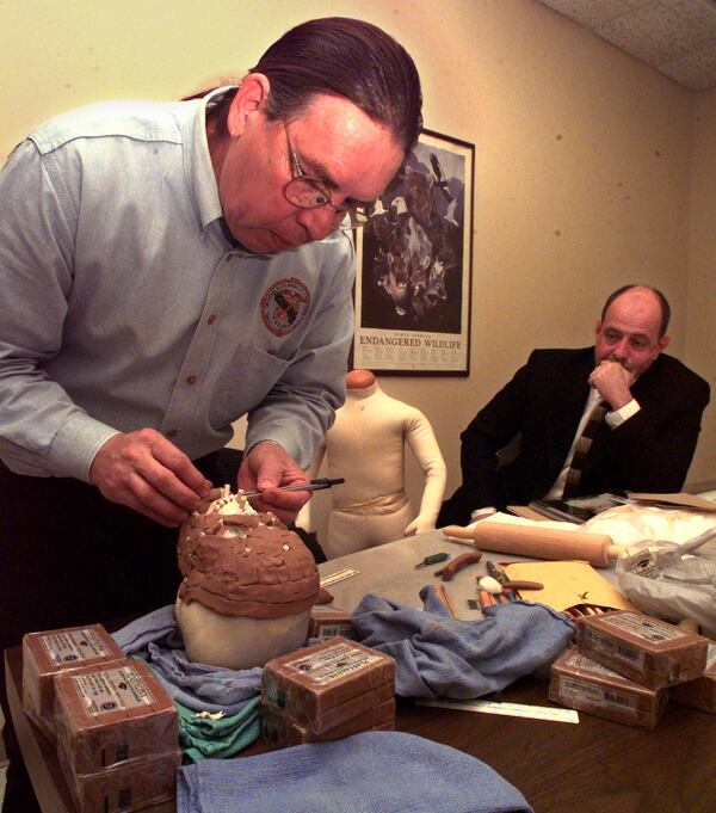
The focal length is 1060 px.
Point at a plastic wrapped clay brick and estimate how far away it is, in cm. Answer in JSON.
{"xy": [327, 683], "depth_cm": 119.4}
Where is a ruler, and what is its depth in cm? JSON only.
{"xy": [506, 709], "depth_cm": 133.6}
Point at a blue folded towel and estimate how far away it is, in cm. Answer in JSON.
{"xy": [461, 644], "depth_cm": 137.5}
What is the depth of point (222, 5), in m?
2.839
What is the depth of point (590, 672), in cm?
135.2
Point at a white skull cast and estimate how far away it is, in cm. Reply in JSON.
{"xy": [242, 584], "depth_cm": 136.9}
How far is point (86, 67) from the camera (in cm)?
256.7
